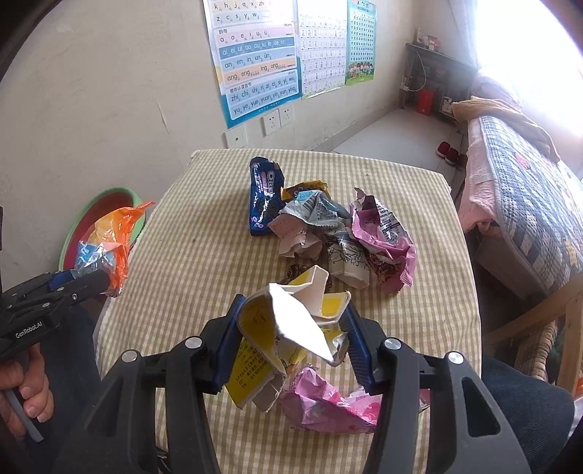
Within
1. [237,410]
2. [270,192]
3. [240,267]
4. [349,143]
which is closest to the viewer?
[237,410]

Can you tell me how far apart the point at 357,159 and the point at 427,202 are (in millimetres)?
161

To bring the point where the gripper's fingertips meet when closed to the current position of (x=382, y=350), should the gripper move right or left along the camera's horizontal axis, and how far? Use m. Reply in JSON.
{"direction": "right", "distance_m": 0.032}

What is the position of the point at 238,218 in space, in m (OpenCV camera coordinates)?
(-0.081, -0.041, 0.333)

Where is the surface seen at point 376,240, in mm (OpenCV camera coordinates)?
(89, -6, 223)

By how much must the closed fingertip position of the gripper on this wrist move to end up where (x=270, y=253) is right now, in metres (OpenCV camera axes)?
(-0.029, -0.026, 0.163)

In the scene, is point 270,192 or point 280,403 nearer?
point 280,403

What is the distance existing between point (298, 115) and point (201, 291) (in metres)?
0.90

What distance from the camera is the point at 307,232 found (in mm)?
264

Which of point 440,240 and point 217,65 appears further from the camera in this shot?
point 217,65

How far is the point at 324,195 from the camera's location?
28.5 centimetres

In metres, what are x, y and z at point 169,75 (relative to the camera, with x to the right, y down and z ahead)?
(-0.323, -0.448, 0.394)

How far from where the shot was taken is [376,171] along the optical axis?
384 millimetres

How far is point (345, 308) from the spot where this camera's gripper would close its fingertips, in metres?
0.04

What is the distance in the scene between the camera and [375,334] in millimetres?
82

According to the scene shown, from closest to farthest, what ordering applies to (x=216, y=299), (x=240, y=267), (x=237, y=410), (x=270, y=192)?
(x=237, y=410) < (x=216, y=299) < (x=240, y=267) < (x=270, y=192)

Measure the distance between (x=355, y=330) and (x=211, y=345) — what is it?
0.06 metres

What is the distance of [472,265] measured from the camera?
39.0cm

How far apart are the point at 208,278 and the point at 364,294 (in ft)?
0.64

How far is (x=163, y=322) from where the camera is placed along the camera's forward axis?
0.24 m

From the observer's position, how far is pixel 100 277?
0.441 ft

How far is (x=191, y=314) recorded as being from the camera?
247 mm

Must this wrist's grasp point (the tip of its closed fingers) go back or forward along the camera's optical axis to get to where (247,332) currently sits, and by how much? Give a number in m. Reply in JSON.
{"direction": "back", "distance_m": 0.035}

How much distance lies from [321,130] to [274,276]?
1048 mm

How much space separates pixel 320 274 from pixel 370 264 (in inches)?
6.17

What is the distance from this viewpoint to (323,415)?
0.502 ft

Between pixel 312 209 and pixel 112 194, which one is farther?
pixel 112 194
